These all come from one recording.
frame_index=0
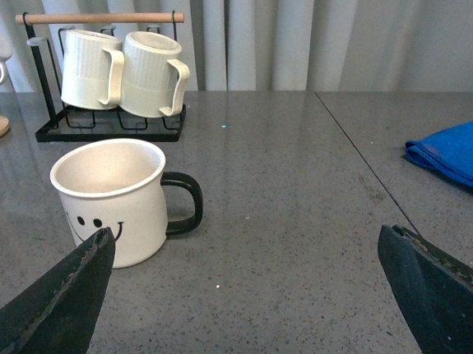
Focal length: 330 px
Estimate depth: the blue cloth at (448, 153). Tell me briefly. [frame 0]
Looks like 40 cm.
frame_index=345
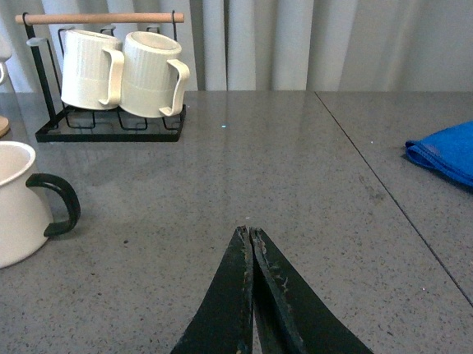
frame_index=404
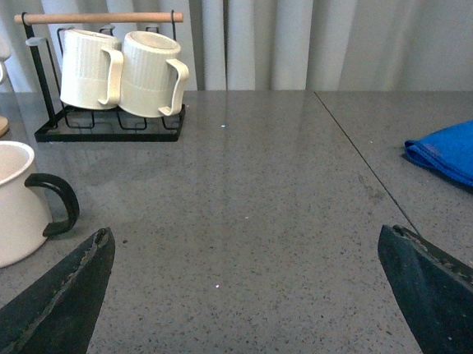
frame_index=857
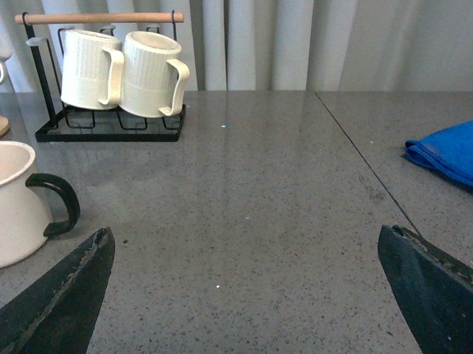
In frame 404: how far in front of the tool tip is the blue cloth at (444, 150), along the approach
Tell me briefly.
The blue cloth at (444, 150) is 28 cm ahead.
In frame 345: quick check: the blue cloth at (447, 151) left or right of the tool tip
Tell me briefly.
That's right.
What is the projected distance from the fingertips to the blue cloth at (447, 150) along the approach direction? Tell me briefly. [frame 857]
Around 28 cm forward.
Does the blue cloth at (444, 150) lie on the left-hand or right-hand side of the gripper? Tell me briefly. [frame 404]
Should be right.
